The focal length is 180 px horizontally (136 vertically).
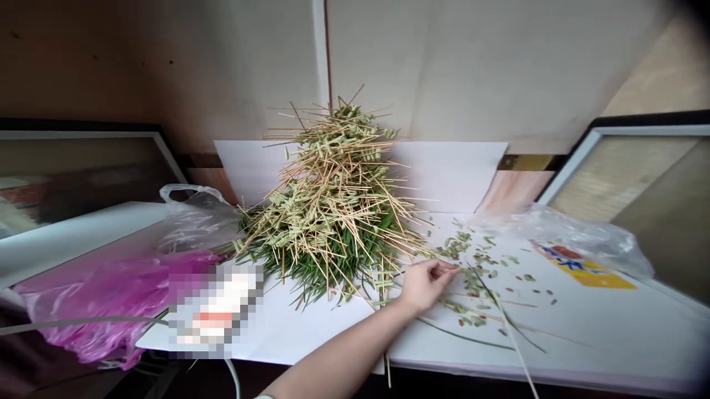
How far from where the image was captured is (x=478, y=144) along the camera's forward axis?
575mm

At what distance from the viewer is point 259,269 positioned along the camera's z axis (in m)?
0.426

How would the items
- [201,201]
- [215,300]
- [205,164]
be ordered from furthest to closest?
[205,164]
[201,201]
[215,300]

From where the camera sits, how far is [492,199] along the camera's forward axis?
0.693 m

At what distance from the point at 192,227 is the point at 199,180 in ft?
1.625

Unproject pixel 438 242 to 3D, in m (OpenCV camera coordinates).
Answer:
(0.281, 0.166, 0.549)

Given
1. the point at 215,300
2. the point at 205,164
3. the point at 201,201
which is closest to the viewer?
the point at 215,300

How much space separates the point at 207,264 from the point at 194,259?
0.033 metres

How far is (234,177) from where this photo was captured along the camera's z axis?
773 millimetres

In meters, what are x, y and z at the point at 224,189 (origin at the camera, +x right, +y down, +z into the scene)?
(-0.577, -0.083, 0.823)

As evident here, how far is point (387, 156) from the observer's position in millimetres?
501

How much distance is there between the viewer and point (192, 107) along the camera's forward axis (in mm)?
609

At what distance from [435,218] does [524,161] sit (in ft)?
1.662

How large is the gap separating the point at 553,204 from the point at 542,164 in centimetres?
22.3

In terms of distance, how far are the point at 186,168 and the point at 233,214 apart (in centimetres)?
50.8

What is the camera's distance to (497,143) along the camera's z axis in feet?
1.862

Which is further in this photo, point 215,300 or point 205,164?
point 205,164

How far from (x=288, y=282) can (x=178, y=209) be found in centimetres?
36.4

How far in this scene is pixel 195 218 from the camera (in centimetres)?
44.3

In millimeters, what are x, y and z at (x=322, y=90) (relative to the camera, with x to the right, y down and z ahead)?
(-78, -467, 553)

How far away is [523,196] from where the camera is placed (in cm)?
66.1
